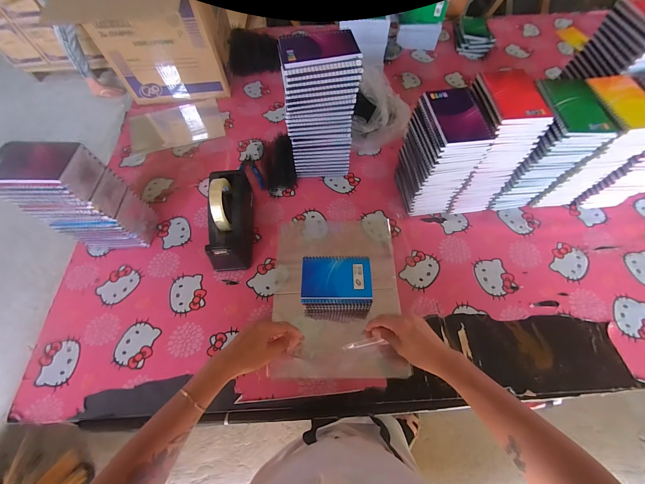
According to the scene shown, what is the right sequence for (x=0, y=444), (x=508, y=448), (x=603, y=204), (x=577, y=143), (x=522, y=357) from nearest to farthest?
(x=508, y=448) → (x=577, y=143) → (x=522, y=357) → (x=603, y=204) → (x=0, y=444)

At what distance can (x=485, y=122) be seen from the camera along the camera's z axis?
459 mm

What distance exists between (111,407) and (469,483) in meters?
1.360

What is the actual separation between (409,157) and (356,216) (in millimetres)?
173

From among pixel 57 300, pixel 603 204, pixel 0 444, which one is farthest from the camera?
pixel 0 444

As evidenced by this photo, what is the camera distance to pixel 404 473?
0.901 feet

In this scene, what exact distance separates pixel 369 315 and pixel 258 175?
0.437 meters

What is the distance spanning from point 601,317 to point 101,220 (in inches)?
38.37

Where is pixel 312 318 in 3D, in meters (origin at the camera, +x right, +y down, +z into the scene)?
(-0.021, 0.152, 0.548)

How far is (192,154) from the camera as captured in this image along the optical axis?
29.87 inches

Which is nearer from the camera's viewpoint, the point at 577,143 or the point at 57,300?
the point at 577,143

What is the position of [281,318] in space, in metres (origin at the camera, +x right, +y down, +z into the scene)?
(-0.082, 0.151, 0.547)

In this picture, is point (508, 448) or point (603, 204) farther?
point (603, 204)

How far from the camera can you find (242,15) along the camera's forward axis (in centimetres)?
192.0

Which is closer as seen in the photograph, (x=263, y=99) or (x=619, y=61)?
(x=619, y=61)

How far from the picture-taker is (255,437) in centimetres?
119.8

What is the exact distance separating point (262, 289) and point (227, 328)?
0.099 metres

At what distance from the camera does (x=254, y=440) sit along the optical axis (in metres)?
1.192

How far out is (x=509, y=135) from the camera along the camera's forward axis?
46.4 cm

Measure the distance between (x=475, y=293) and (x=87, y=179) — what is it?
0.752 metres

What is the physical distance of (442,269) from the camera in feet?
1.918

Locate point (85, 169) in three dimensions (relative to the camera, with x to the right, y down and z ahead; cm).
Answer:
(-40.5, -12.3, 47.0)

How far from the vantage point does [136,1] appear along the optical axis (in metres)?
0.645
